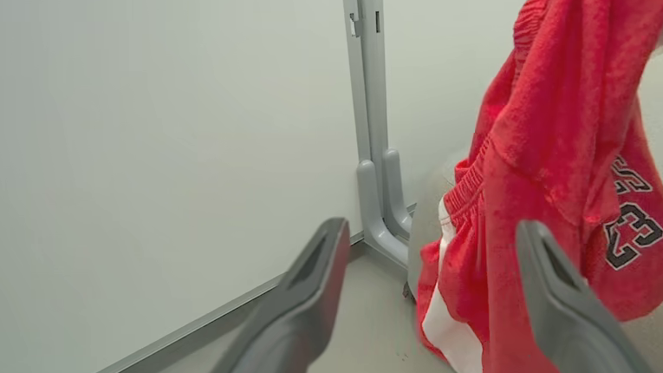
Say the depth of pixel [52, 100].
53.0 cm.

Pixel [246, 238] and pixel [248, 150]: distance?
15.0 cm.

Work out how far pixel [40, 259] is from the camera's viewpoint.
57.5 cm.

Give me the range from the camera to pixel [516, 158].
16.3 cm.

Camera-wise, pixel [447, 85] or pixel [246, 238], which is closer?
Pixel [246, 238].

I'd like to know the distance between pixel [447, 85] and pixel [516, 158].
77.7 cm.

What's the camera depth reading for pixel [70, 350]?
63.0 cm.

